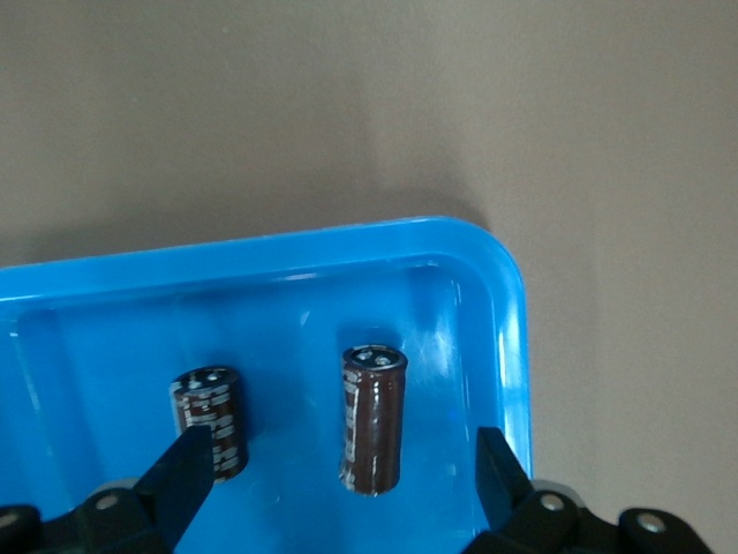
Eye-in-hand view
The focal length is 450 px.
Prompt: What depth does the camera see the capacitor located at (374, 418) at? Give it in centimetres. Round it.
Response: 19cm

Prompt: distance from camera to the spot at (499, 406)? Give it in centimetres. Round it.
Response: 19cm

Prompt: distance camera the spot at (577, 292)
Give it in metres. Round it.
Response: 0.21m

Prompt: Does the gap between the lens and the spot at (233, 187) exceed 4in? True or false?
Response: true

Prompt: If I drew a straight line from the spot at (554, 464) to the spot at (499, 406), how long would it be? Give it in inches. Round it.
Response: 3in

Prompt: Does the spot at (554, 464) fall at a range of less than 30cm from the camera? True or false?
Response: true

